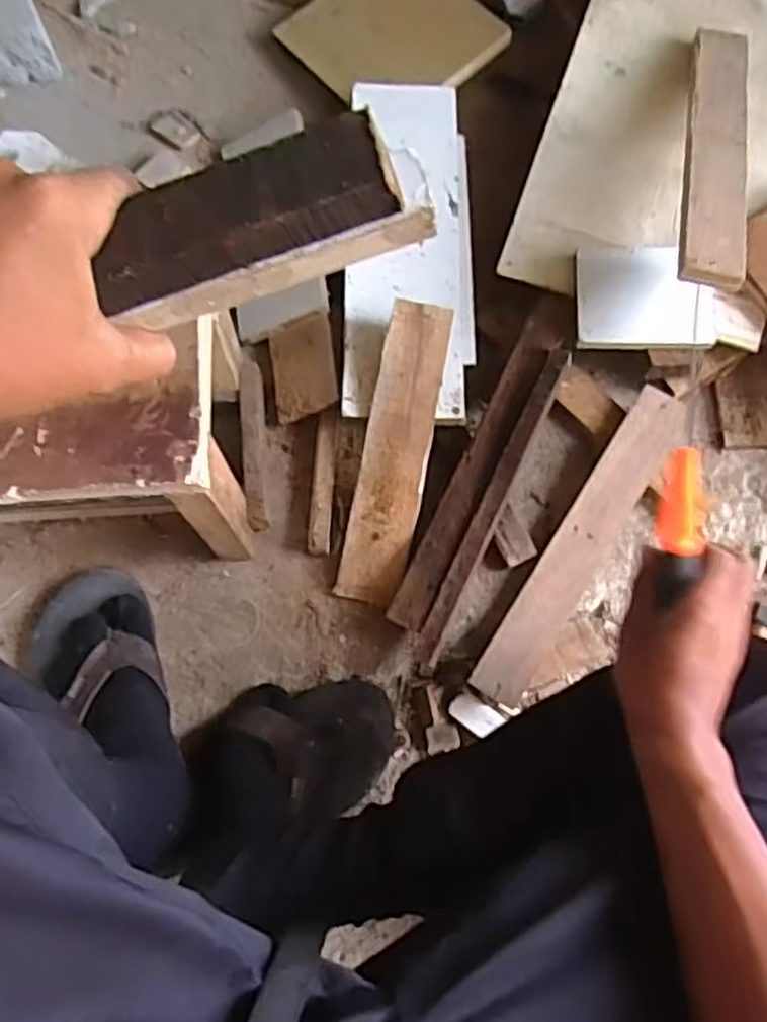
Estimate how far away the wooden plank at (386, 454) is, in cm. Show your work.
Edge pixels: (426, 305), (364, 603)
Physical size: about 29.3 cm
Size in pixels = sqrt((426 - 364)^2 + (603 - 305)^2) = 304 px
Focal length: about 750 px
Distance = focal length * physical size / size in pixels = 750 * 29.3 / 304 = 72.3 cm
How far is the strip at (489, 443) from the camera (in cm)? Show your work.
Edge pixels: (563, 297), (399, 626)
Physical size: about 35.9 cm
Size in pixels = sqrt((563 - 399)^2 + (626 - 297)^2) = 368 px
Distance = focal length * physical size / size in pixels = 750 * 35.9 / 368 = 73.2 cm
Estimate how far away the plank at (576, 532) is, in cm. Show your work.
Edge pixels: (673, 396), (485, 700)
Physical size: about 34.4 cm
Size in pixels = sqrt((673 - 485)^2 + (700 - 396)^2) = 357 px
Distance = focal length * physical size / size in pixels = 750 * 34.4 / 357 = 72.3 cm
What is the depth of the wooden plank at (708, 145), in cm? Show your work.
Edge pixels: (715, 31), (711, 286)
Physical size: about 24.3 cm
Size in pixels = sqrt((715 - 711)^2 + (286 - 31)^2) = 255 px
Distance = focal length * physical size / size in pixels = 750 * 24.3 / 255 = 71.5 cm
